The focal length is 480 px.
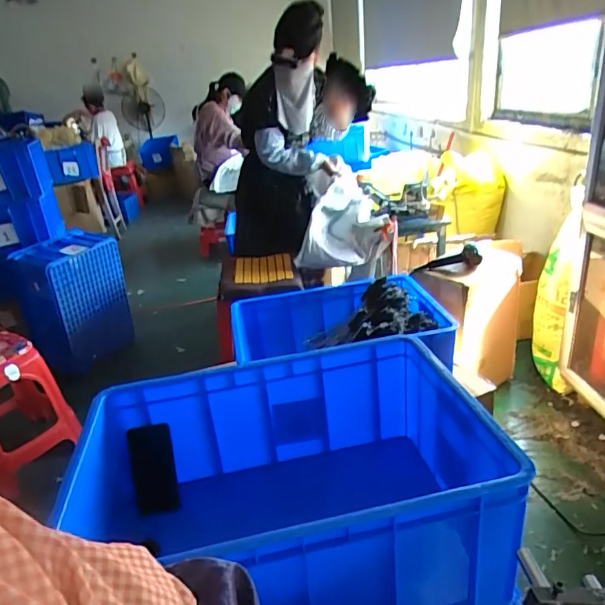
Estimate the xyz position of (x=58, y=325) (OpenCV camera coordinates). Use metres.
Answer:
(-1.258, 0.119, 2.485)

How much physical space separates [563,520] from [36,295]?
241.1 cm

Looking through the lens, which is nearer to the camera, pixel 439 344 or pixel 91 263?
pixel 439 344

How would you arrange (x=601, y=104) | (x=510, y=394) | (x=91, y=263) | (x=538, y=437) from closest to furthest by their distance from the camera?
1. (x=601, y=104)
2. (x=538, y=437)
3. (x=510, y=394)
4. (x=91, y=263)

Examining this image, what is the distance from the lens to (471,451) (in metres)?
0.741

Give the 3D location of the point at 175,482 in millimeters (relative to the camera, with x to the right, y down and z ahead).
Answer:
(-254, 359, 962)

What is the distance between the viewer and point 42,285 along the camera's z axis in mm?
2342

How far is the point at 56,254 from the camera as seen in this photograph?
88.62 inches

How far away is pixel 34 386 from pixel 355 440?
53.13 inches

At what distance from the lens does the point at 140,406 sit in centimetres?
91.1

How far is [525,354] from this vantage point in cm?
223.0

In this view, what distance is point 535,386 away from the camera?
197.5cm

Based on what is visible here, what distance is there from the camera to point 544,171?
2340 mm

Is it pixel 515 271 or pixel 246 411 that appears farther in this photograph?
pixel 515 271

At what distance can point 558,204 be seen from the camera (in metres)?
2.370

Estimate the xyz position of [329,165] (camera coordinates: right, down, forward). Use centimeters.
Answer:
(10.7, -55.7, 194.7)

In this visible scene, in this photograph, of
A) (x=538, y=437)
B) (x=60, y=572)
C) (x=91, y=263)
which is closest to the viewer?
(x=60, y=572)

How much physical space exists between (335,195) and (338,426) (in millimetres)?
1282

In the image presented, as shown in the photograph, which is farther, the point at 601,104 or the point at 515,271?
the point at 515,271

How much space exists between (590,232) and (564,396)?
0.741m

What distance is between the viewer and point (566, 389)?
6.268 ft

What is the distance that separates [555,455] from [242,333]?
3.694ft

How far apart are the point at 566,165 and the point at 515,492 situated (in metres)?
2.061
